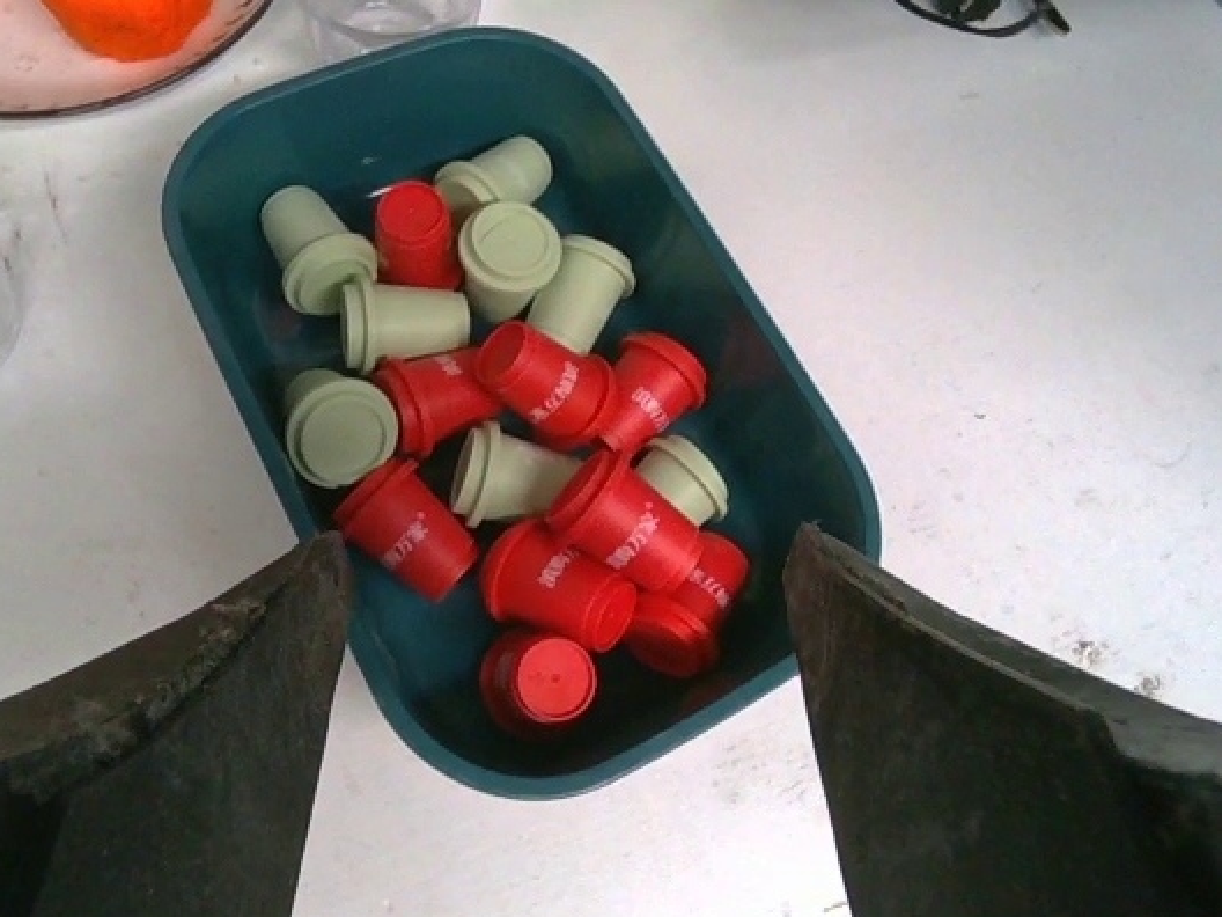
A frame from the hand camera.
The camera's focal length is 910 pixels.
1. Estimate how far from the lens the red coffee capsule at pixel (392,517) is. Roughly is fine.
29 centimeters
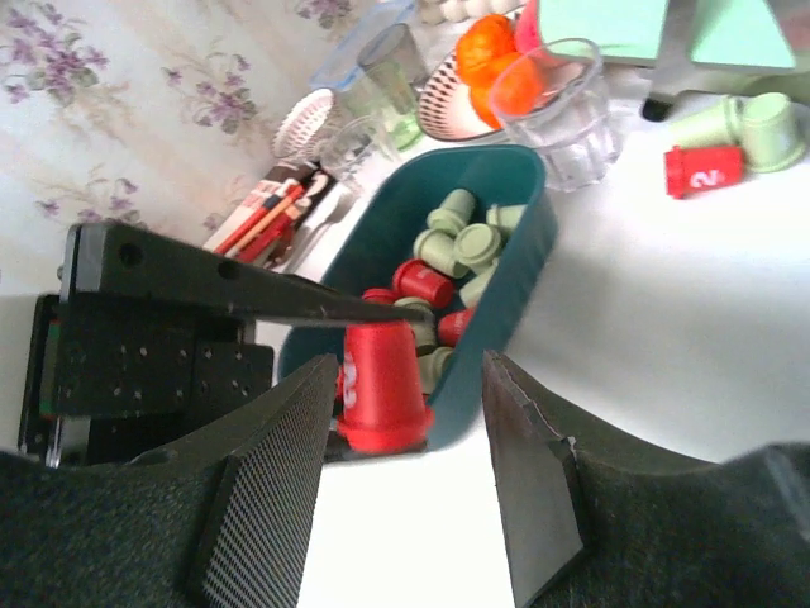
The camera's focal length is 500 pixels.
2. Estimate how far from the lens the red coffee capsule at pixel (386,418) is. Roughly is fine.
17 centimeters
